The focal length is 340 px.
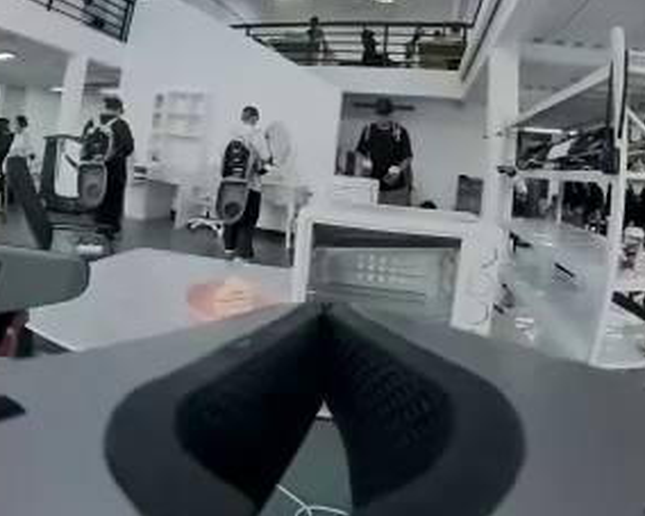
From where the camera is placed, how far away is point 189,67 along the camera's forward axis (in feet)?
13.021

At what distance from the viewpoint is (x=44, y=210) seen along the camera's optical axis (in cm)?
135.8

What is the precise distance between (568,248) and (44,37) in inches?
234.38

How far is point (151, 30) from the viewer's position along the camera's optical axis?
402.1 cm

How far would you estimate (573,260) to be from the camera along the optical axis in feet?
5.020

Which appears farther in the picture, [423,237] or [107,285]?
[107,285]

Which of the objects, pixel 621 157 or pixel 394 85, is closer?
pixel 621 157

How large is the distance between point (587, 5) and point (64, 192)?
585.2 cm

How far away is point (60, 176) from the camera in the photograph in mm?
3680

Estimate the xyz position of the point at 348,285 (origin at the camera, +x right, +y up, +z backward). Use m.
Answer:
(0.072, -0.077, -0.988)

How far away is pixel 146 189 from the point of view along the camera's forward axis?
4.127m

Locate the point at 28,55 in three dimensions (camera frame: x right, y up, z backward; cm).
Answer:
(-433.9, 249.1, -344.8)

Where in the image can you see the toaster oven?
(391, 260)

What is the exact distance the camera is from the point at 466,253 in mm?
676

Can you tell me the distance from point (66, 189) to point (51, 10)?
8.093ft

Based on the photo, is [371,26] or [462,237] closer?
[462,237]

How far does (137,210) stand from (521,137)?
14.579 ft

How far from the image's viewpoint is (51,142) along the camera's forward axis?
361.5 cm
